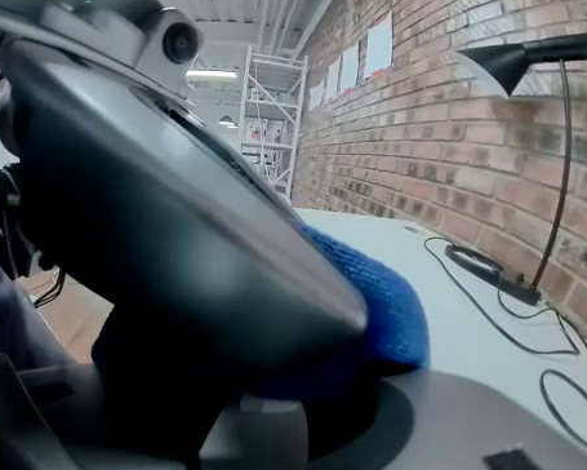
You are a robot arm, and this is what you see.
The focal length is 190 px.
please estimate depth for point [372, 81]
Point [372, 81] has a depth from the camera of 0.769 m.
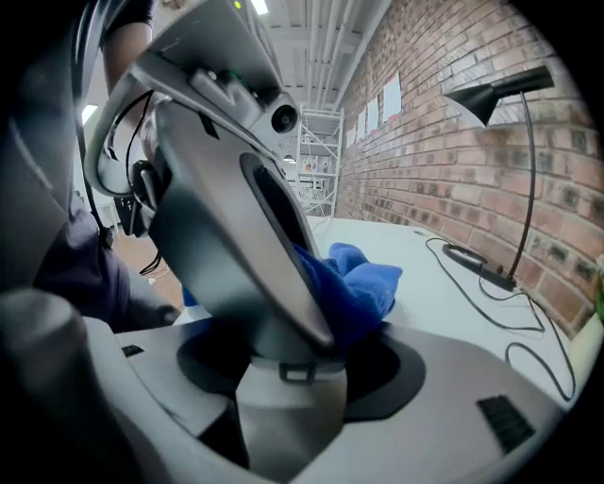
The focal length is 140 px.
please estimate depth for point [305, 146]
Point [305, 146] has a depth from the camera of 1.879 m.
